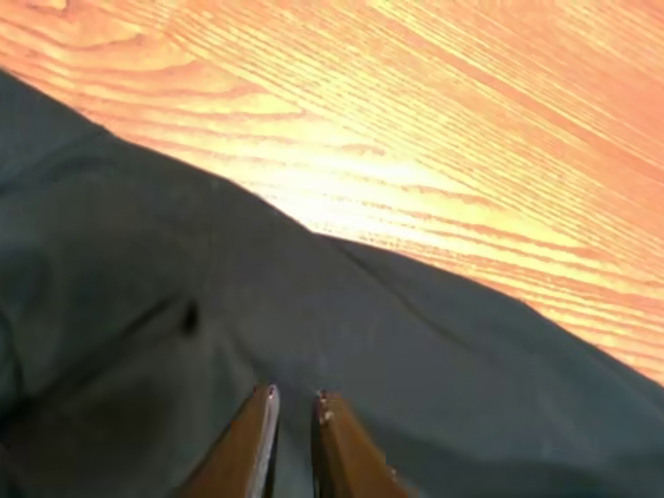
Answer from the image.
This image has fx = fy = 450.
- What distance is the dark cloth at (133, 305) from the camera at (m)?
= 0.192
- Distance of the point at (390, 260) from camera < 0.5 m? Answer yes or no.
= Yes
- Is the gap between the camera and the point at (177, 284) smaller than 0.1 m? Answer yes or no.
= No
- distance camera the point at (417, 159)
(Unit: m)
= 0.285
- What's the straight distance from the point at (583, 345) over to the dark cloth at (133, 305) (m)?
= 0.288
